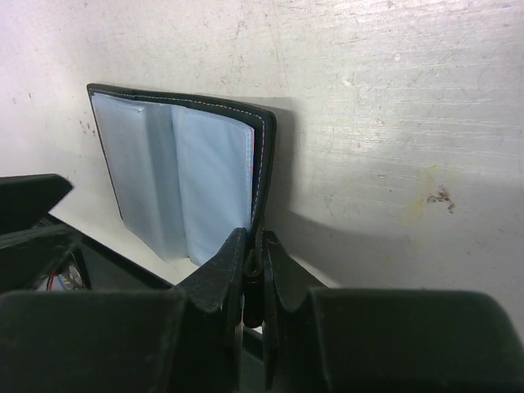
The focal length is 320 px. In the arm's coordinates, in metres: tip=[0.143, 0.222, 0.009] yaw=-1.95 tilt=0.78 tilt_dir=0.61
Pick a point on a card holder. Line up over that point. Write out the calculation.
Card holder: at (190, 157)
Going straight down, the gripper lands at: (265, 228)
Gap right in the picture ≈ -0.043 m
Gap up in the picture ≈ 0.028 m
Picture right, in the arm's axes = (cos(yaw), sin(yaw)) = (cos(-1.95), sin(-1.95)) = (-0.370, -0.929)
Picture up, in the arm's axes = (-sin(yaw), cos(yaw)) = (0.929, -0.370)
Move = gap right × picture right + gap up × picture up = -0.043 × (-0.370, -0.929) + 0.028 × (0.929, -0.370) = (0.042, 0.030) m
Target = tip + move = (0.143, 0.222) + (0.042, 0.030) = (0.185, 0.252) m
Distance to move = √(0.042² + 0.030²) = 0.052 m
Already lined up (within 0.02 m)? 0.052 ≥ 0.02, so no
